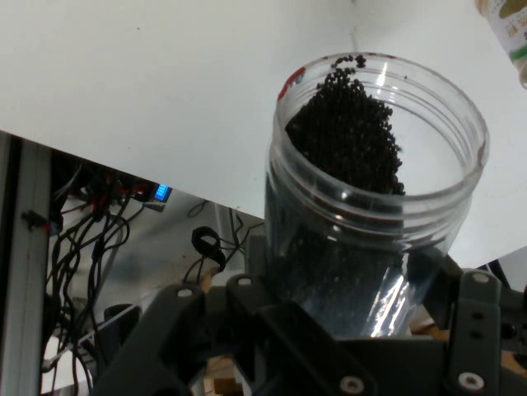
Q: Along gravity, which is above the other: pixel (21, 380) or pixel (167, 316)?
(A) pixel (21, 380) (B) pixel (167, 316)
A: B
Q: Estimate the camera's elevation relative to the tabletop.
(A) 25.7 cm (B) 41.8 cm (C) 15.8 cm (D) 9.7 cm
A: A
